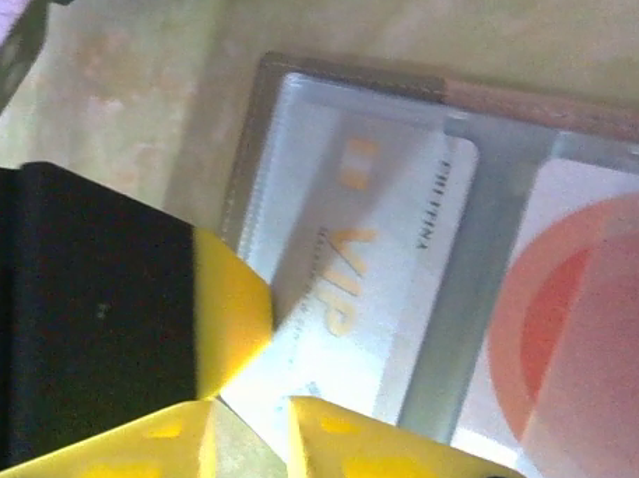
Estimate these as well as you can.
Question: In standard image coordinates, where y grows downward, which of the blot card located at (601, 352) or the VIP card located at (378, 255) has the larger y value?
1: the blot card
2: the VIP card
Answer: 1

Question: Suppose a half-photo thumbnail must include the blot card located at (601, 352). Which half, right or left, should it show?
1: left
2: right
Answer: 2

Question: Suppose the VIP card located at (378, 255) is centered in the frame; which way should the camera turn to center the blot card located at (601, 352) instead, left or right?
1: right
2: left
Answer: 1

